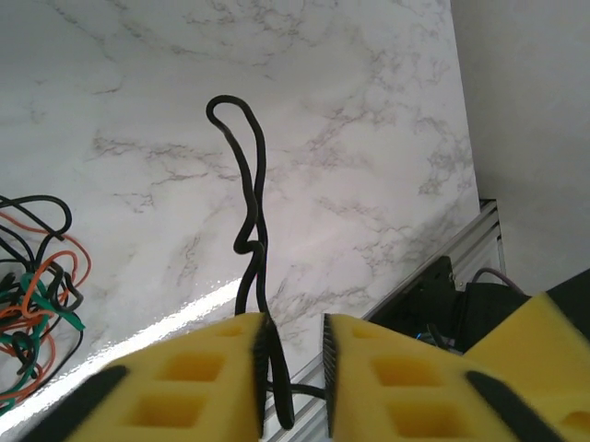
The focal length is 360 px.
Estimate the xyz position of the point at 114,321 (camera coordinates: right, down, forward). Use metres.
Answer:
(-0.127, 0.072, 0.254)

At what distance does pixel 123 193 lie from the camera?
25.5cm

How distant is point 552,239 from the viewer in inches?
24.90

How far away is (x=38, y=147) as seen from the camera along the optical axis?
8.75 inches

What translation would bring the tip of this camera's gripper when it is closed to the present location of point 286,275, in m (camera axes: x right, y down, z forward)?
(-0.008, 0.025, 0.259)

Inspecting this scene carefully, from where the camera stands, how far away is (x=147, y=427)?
0.164 ft

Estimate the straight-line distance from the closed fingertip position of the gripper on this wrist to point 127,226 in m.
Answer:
0.20

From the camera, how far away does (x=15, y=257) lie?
217 mm

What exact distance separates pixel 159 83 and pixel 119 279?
0.487 feet

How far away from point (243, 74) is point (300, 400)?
0.32m

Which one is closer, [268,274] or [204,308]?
[204,308]

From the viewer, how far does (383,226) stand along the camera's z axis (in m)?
0.45

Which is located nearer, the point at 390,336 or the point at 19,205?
the point at 390,336

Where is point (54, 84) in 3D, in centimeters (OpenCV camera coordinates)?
(-15.2, -8.7, 22.7)

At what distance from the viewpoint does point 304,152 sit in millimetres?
365

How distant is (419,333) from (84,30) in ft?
1.58

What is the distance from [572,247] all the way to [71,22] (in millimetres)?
755

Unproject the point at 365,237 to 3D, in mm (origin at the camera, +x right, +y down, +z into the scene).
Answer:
(87, 20, 432)

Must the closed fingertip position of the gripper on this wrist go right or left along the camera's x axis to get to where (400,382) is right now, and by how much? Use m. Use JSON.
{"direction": "right", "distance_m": 0.020}

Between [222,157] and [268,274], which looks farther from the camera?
[268,274]

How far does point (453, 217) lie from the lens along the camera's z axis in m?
0.57

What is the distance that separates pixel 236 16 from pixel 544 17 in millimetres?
489

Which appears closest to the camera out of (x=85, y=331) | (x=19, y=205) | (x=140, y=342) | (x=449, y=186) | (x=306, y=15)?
(x=19, y=205)

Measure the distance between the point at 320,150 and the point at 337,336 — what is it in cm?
31.9

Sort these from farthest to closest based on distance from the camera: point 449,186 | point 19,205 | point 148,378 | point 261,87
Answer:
point 449,186
point 261,87
point 19,205
point 148,378

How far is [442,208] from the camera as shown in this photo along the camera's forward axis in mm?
547

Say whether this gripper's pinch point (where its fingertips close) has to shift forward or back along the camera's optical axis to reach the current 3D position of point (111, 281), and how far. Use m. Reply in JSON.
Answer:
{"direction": "forward", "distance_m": 0.157}
